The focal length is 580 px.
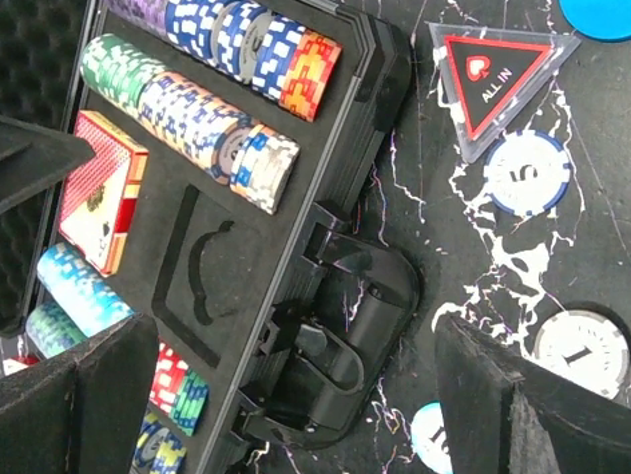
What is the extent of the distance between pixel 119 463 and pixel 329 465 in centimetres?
26.1

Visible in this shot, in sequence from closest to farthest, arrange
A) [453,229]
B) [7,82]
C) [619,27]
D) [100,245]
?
[619,27], [453,229], [100,245], [7,82]

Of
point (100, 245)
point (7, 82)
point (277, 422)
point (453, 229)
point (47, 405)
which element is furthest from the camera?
point (7, 82)

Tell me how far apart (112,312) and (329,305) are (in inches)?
5.77

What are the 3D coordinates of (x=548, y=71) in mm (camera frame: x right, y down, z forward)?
(104, -74, 260)

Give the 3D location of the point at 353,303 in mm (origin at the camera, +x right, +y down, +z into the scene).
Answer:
(22, 39, 338)

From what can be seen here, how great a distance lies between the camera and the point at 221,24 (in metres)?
0.296

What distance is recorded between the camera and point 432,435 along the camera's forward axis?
0.310 m

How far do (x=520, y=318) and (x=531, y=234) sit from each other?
0.134 ft

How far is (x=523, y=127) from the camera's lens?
0.898ft

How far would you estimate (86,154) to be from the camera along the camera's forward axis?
34.0cm

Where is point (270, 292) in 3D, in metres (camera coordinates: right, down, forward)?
(-0.024, 0.029, 0.307)

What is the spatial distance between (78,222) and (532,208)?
297 millimetres

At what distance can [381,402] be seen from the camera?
1.087 ft

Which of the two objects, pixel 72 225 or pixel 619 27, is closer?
pixel 619 27

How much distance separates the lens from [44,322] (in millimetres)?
431

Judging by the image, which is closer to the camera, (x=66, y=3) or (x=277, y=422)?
(x=277, y=422)

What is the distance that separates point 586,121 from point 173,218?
230 millimetres

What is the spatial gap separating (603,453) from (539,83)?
23.5cm

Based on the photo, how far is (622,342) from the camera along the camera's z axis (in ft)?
0.800

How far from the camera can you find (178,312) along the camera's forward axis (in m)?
0.372

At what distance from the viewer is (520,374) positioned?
0.320ft

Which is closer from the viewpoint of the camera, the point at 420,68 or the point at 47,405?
the point at 47,405
